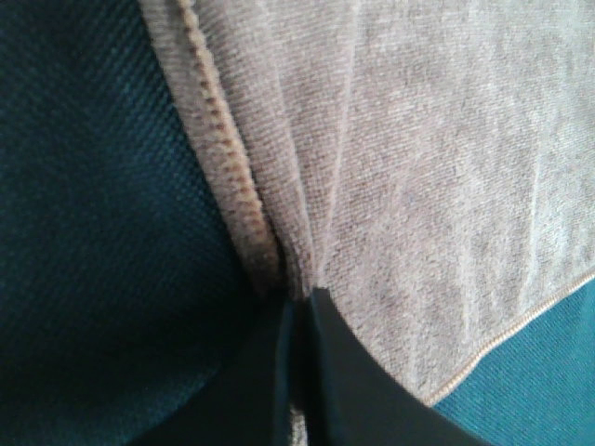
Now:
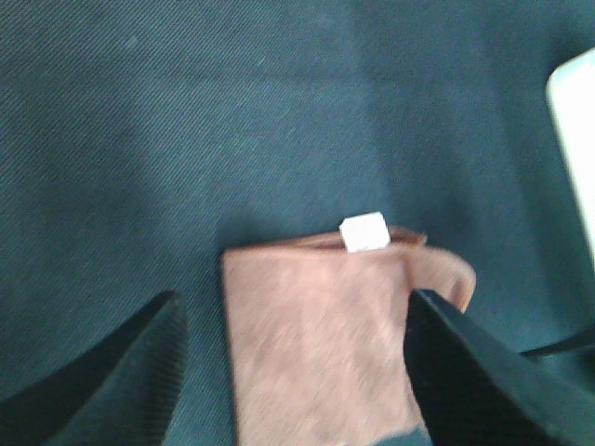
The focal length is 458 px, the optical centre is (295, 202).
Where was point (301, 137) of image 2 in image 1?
out of view
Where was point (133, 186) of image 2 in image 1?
out of view
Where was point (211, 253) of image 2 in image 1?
out of view
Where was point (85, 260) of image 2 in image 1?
out of view
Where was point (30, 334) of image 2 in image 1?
out of view
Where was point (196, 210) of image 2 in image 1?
out of view
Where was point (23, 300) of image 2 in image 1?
out of view
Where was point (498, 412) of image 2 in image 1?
on the gripper
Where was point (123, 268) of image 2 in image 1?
out of view
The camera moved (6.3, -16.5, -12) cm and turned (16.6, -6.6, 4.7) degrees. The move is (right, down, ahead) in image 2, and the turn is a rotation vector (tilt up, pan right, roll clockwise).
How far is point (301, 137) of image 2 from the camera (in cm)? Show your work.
Match in image 1: out of view, so can't triangulate
Depth by eye ≈ 31.4 cm
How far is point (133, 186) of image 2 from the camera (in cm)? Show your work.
Match in image 1: out of view, so can't triangulate
Depth by eye ≈ 25.2 cm
